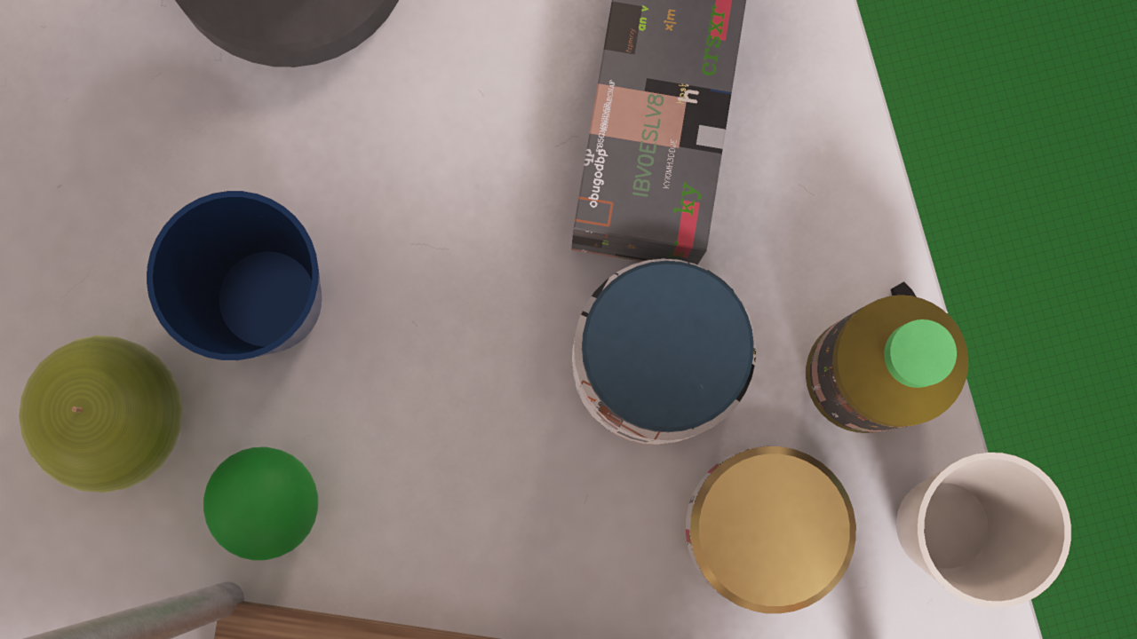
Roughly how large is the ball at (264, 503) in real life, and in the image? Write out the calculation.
Physical size ~ 5.6 cm
Edge pixels: (203, 503), (317, 503)
Apparent size = 317 - 203 = 114 px
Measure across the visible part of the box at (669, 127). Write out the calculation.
Physical size ~ 6.6 cm
Edge pixels: (593, 115), (724, 136)
Apparent size = sqrt((724 - 593)**2 + (136 - 115)**2) = 133 px
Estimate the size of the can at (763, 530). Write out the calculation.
Physical size ~ 8.6 cm
Edge pixels: (686, 530), (855, 530)
Apparent size = 855 - 686 = 169 px
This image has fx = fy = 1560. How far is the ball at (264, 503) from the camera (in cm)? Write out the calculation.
Distance from the camera = focal length * physical size / apparent size = 1560 * 5.6 / 114 = 76.6 cm
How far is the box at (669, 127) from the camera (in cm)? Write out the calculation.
Distance from the camera = focal length * physical size / apparent size = 1560 * 6.6 / 133 = 77.4 cm
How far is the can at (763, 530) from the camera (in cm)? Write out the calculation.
Distance from the camera = focal length * physical size / apparent size = 1560 * 8.6 / 169 = 79.4 cm
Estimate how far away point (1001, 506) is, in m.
0.80
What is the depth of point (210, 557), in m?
0.82
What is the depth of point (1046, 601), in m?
1.43
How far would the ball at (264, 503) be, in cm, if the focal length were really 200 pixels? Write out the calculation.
Distance from the camera = focal length * physical size / apparent size = 200 * 5.6 / 114 = 9.8 cm
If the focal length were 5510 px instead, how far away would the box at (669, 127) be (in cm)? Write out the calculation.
Distance from the camera = focal length * physical size / apparent size = 5510 * 6.6 / 133 = 273.4 cm
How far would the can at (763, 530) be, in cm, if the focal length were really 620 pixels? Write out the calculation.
Distance from the camera = focal length * physical size / apparent size = 620 * 8.6 / 169 = 31.6 cm
